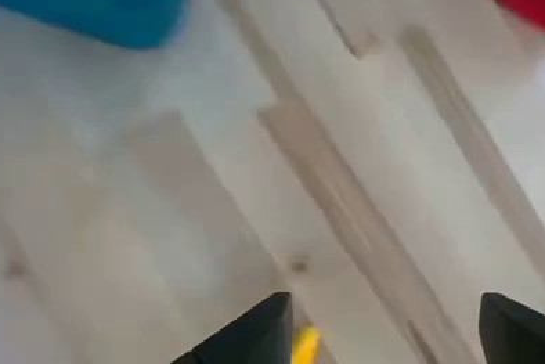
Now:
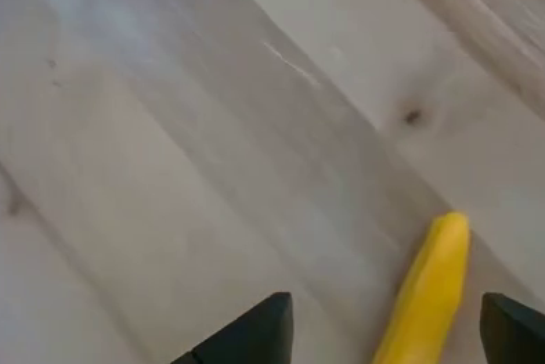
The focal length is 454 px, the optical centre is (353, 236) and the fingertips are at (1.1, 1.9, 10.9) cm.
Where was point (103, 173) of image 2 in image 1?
[92, 262]
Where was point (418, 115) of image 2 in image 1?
[304, 267]
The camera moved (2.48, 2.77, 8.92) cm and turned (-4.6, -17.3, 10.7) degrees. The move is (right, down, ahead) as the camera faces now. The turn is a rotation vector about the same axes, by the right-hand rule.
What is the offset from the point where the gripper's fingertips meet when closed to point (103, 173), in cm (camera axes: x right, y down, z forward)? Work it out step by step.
Same point in image 1: (92, 262)
Lens distortion: small
Corrected for the turn = (92, 262) rotated by (4.6, 17.3, -10.7) degrees = (256, 255)
Parallax in x = 256 - 103 = 153 px
Pixels from centre = 256 - 353 = -97 px
Depth = (focal length · move right - pixels from centre · move ahead) / parallax = (454 · 2.48 - (-97) · 8.92) / 153 = (1125.92 - (-865.24)) / 153 = 1991.16 / 153 = 13.0 cm
Right of the camera = (x - centre x) · depth / focal length = (103 - 353) · 13.0 / 454 = -7.2 cm
Down from the camera = (y - centre y) · depth / focal length = (173 - 236) · 13.0 / 454 = -1.8 cm
Offset = (right, down, depth) - fingertips = (-7.2, -1.8, 13.0) - (1.1, 1.9, 10.9) = (-8.3, -3.7, 2.1) cm
Between the fingers? no
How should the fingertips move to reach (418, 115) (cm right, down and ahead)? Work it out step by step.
Same point in image 1: (304, 267)
Lens distortion: small
Corrected for the turn = (304, 267) rotated by (4.6, 17.3, -10.7) degrees = (445, 226)
Parallax in y = 226 - 115 = 111 px
Pixels from centre = 226 - 236 = -10 px
Depth = (focal length · move down - pixels from centre · move ahead) / parallax = (454 · 2.77 - (-10) · 8.92) / 111 = (1257.58 - (-89.2)) / 111 = 1346.78 / 111 = 12.1 cm
Right of the camera = (x - centre x) · depth / focal length = (418 - 353) · 12.1 / 454 = 1.7 cm
Down from the camera = (y - centre y) · depth / focal length = (115 - 236) · 12.1 / 454 = -3.2 cm
Offset = (right, down, depth) - fingertips = (1.7, -3.2, 12.1) - (1.1, 1.9, 10.9) = (0.6, -5.1, 1.2) cm
Between the fingers? no
